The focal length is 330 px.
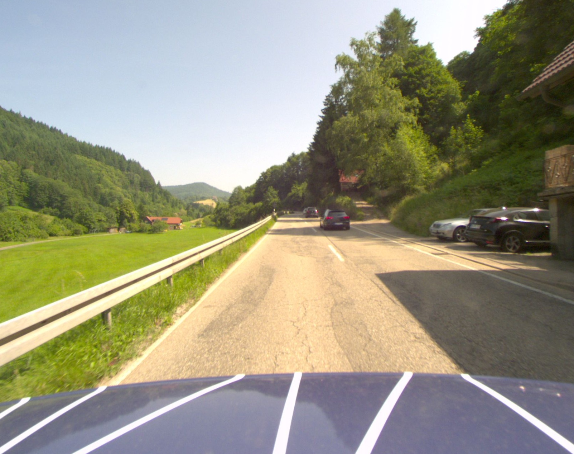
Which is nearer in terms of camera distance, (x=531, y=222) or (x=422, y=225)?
(x=531, y=222)

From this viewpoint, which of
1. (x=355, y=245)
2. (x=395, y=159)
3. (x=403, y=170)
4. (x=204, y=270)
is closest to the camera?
(x=204, y=270)

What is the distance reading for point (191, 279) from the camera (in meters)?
6.70

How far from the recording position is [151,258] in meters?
66.2

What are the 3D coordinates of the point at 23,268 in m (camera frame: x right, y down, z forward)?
(-45.94, 7.10, 59.52)

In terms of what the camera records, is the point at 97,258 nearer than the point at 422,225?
No

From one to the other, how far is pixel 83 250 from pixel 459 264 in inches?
3577

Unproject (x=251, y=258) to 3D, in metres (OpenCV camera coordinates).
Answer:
(-1.18, 1.06, 11.49)

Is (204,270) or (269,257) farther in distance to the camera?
(269,257)

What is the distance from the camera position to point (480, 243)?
10799 mm

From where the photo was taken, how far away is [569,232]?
9431 mm

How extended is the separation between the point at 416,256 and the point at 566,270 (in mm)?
4100

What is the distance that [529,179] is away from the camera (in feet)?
52.4

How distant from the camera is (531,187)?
1505 cm

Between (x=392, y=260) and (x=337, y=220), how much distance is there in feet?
30.7

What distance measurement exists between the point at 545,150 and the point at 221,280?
82.9 ft

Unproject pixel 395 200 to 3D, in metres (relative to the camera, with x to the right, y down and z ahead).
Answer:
(12.99, -3.14, 37.94)

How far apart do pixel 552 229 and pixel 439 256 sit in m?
3.32

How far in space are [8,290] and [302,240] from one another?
149 feet

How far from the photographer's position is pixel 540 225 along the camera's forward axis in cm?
1040

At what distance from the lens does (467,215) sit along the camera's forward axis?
15.6m

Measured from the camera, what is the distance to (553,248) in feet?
31.5

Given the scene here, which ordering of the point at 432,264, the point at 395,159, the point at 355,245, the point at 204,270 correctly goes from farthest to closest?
the point at 395,159 → the point at 355,245 → the point at 432,264 → the point at 204,270
